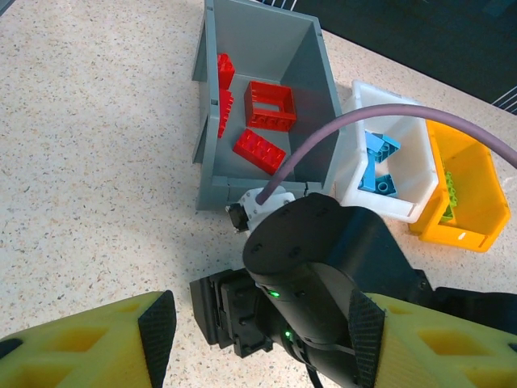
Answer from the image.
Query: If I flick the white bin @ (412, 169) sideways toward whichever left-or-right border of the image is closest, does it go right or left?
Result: right
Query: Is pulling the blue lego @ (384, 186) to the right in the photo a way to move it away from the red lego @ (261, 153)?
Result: yes
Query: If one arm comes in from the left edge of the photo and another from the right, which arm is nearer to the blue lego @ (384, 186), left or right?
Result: right
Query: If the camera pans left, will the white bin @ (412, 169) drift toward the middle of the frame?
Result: no
